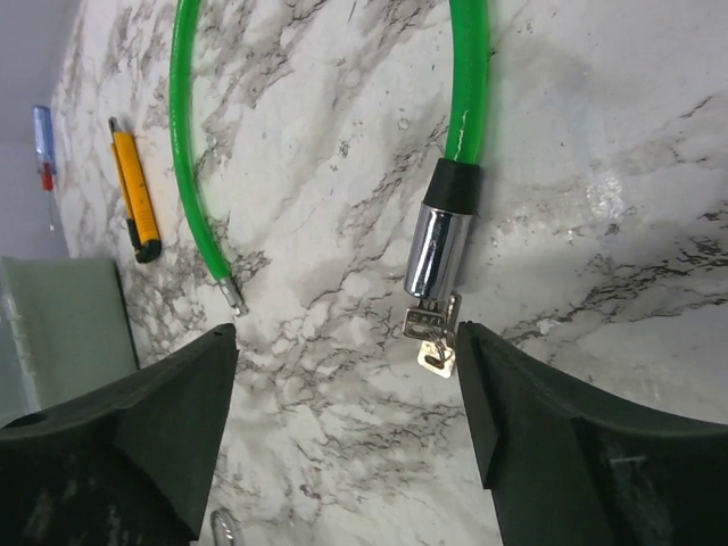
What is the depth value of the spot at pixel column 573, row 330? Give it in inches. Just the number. 6.7
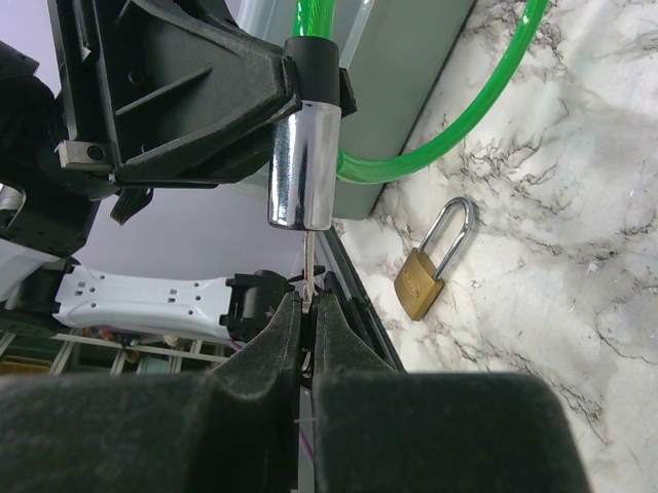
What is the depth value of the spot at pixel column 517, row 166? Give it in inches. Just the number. 11.9
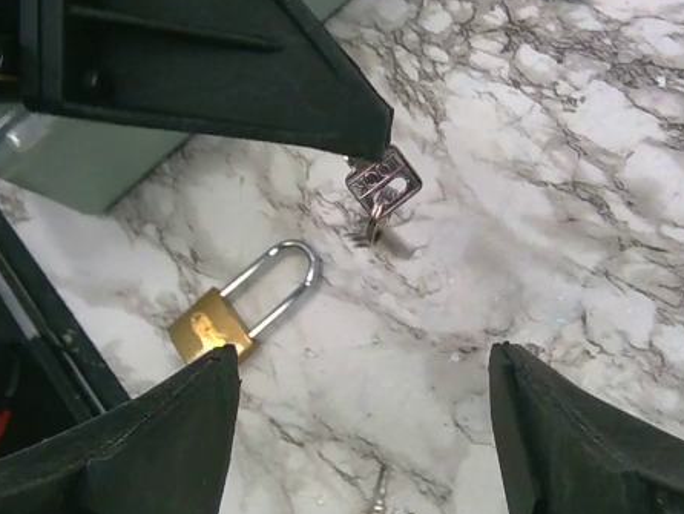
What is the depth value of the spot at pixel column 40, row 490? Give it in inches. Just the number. 2.7
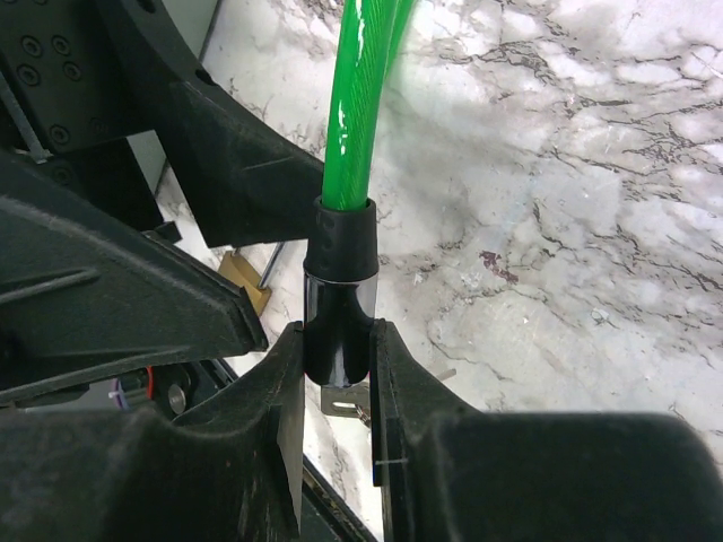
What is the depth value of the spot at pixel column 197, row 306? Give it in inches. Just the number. 3.6
